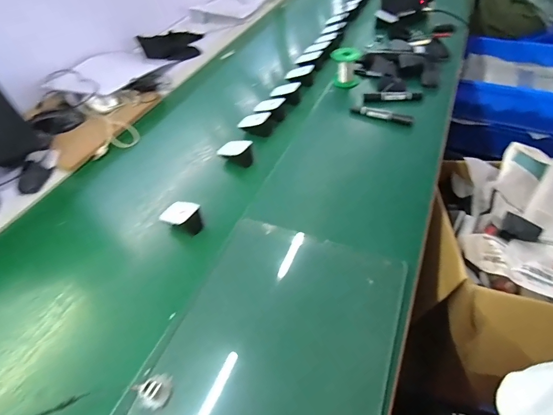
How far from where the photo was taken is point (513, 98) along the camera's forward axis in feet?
3.227

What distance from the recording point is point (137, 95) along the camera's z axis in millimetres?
857

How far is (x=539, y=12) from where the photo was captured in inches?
47.71

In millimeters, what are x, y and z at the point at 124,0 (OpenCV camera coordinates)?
(-447, -620, 1040)

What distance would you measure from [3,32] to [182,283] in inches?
29.17

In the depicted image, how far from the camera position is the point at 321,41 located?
95.5cm

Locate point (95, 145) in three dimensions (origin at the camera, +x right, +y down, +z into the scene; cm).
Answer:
(-38.0, -13.5, 76.3)

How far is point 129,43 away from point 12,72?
331 mm

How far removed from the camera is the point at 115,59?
0.997 m

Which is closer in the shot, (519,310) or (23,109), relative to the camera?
(519,310)

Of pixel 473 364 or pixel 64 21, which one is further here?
pixel 64 21

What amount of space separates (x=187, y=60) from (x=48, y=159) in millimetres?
490

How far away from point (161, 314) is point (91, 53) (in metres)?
0.784

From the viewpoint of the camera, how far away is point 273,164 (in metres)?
0.723

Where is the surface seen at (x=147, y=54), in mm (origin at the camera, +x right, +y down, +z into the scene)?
(-379, -459, 1043)

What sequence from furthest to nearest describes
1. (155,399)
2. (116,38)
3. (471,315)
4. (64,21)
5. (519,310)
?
(116,38)
(64,21)
(471,315)
(519,310)
(155,399)

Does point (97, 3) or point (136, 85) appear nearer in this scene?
point (136, 85)

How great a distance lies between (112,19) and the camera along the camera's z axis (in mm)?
1033

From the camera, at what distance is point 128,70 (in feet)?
3.067

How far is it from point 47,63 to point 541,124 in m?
1.442

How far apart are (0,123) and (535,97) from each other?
51.43 inches

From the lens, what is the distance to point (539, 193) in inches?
24.48

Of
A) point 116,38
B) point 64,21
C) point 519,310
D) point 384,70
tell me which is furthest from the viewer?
point 116,38
